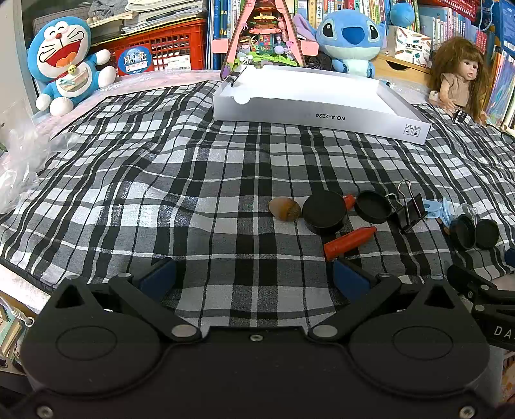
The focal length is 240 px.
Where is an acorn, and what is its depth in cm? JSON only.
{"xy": [285, 209], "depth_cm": 17.3}
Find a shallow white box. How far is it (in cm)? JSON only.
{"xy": [322, 106], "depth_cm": 26.1}
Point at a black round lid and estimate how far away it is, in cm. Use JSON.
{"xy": [324, 212], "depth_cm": 17.1}
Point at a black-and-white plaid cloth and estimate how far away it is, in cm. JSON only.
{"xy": [161, 193], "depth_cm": 18.7}
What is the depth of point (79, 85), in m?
0.400
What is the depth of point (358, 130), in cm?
27.5
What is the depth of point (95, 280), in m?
0.136
